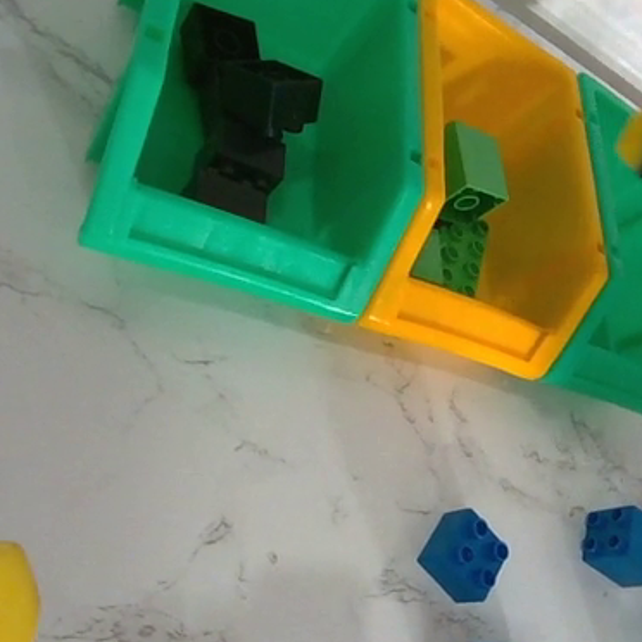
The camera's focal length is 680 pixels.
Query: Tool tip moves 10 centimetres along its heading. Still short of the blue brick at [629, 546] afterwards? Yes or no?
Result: Yes
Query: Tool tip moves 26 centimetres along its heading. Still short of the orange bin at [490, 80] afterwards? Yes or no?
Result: Yes
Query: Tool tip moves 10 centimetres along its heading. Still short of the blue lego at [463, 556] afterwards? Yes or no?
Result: Yes
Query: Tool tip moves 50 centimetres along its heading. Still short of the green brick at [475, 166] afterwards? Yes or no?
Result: No
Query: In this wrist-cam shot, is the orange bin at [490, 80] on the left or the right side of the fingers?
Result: Confirmed: right.
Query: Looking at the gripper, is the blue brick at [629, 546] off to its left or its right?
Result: That's right.
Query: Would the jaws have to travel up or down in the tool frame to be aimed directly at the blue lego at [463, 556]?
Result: For pointing at the blue lego at [463, 556], the required vertical shift in the gripper's own frame is down.
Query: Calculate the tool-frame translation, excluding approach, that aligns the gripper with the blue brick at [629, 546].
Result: The gripper should go 13.8 centimetres to the right and 19.1 centimetres down.
